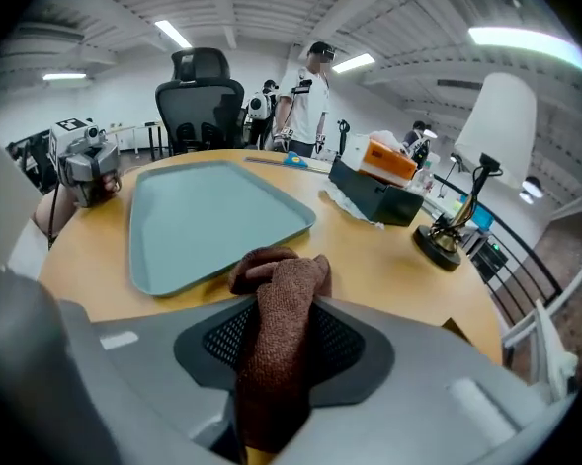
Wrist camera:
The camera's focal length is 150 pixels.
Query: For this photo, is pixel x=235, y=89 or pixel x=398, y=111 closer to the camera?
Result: pixel x=235, y=89
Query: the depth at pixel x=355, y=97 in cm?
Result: 304.1
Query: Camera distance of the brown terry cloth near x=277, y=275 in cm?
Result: 9.9
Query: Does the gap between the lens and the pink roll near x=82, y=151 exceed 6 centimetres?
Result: not found
